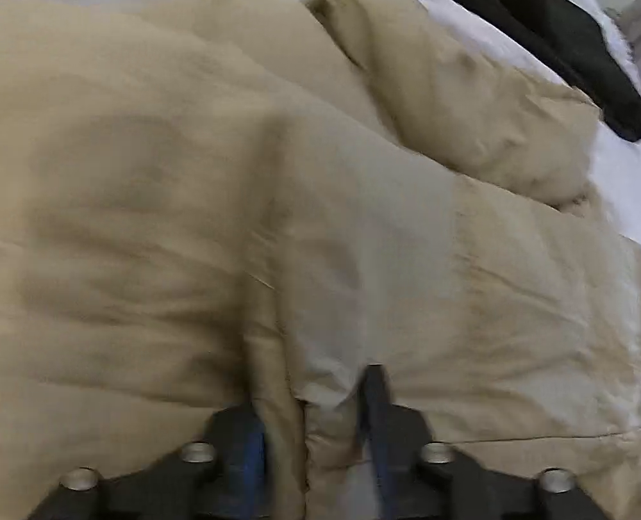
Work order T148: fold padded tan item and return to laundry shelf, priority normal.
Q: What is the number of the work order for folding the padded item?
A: The work order number is T148.
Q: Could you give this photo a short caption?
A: A robot gripper reaches over a rumpled piece of tan padded fabric lying on a white surface.
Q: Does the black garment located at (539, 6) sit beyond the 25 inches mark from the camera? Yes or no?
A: No
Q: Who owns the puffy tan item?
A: Can't tell from the photo.
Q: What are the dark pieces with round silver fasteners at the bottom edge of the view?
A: They are the two jaws of the gripper that the camera is mounted on.
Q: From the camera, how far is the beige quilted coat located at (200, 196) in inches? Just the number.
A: 4.3
